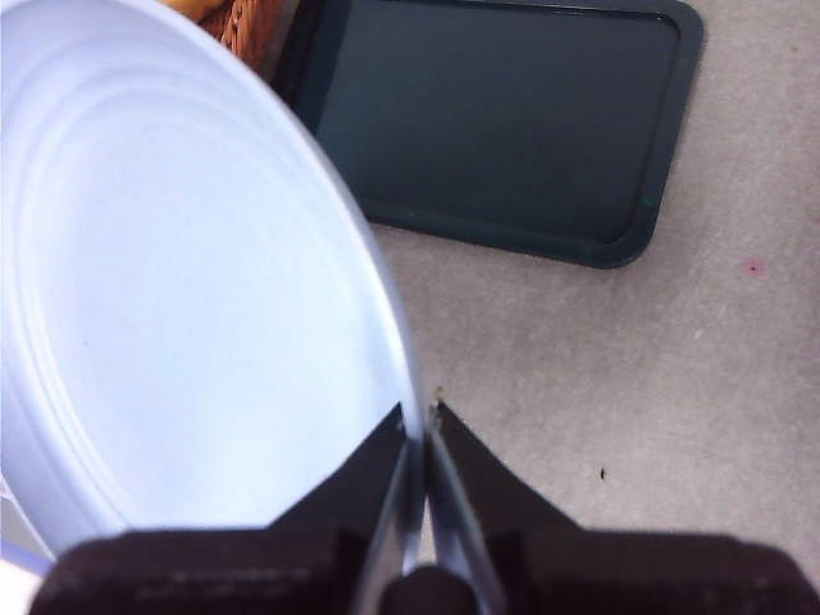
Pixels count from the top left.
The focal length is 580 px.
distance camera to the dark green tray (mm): 351
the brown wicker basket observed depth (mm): 363
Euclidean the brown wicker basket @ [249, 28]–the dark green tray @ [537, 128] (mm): 190
